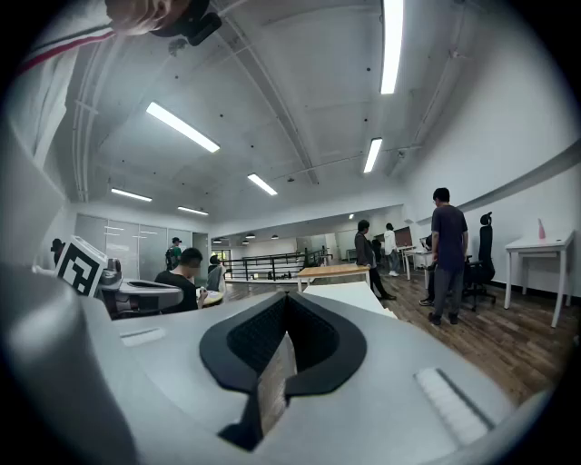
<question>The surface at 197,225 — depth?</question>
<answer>That's 470 cm.</answer>
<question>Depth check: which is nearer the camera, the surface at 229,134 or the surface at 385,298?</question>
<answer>The closer one is the surface at 385,298.</answer>
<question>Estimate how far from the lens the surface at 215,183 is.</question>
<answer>Depth: 382 cm.</answer>
